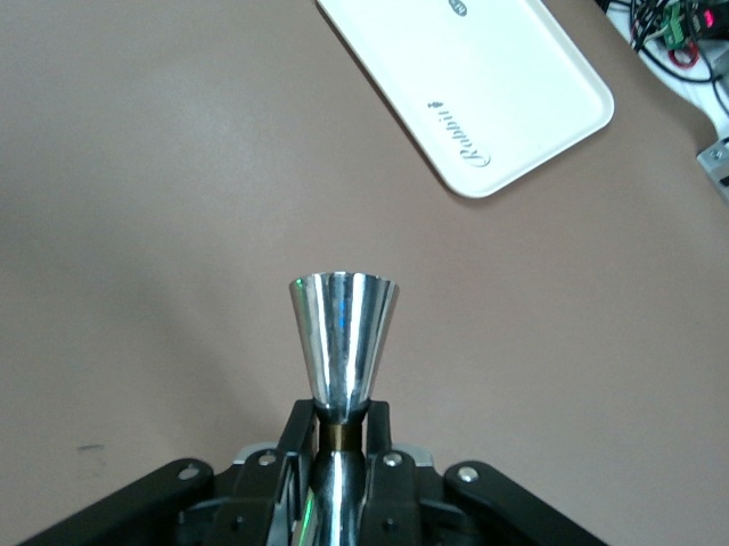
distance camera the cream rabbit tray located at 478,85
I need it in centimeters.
46.4
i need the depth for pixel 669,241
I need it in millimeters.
452
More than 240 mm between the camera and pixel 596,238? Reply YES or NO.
YES
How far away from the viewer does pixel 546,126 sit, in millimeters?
463
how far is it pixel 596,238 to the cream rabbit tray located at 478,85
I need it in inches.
7.9
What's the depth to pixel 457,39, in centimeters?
47.4
